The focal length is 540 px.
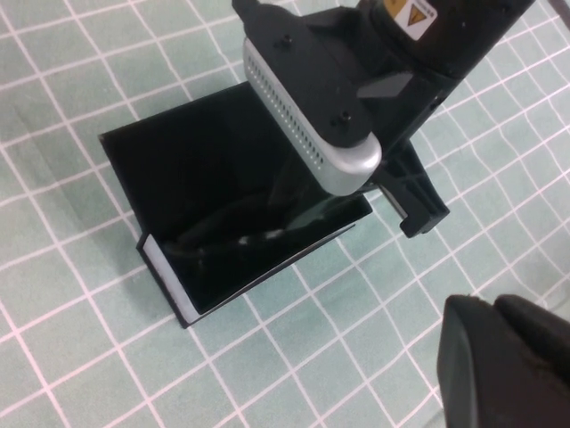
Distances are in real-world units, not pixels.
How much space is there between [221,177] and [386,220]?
0.543ft

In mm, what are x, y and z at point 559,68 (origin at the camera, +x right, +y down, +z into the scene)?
(309, -171, 603)

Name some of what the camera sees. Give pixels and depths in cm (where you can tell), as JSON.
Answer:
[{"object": "case", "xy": [178, 160], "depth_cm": 36.6}, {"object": "glasses", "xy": [239, 239]}]

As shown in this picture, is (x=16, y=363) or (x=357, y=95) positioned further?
(x=16, y=363)

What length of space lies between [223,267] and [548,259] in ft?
1.078

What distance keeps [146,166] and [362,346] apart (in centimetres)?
21.3

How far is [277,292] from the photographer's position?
1.348ft

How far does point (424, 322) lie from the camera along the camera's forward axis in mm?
448

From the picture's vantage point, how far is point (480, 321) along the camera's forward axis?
0.312 feet

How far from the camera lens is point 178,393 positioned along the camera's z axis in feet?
1.193

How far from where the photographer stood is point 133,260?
37.8 cm

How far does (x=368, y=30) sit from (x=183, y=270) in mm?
188

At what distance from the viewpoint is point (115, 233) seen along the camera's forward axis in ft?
1.246

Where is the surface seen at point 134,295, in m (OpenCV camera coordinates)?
(-0.101, 0.051, 0.371)

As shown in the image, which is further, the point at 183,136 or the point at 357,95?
the point at 183,136

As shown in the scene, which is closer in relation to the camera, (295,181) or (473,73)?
(295,181)

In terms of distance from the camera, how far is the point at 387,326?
0.435 meters

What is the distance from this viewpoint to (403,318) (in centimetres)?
44.2
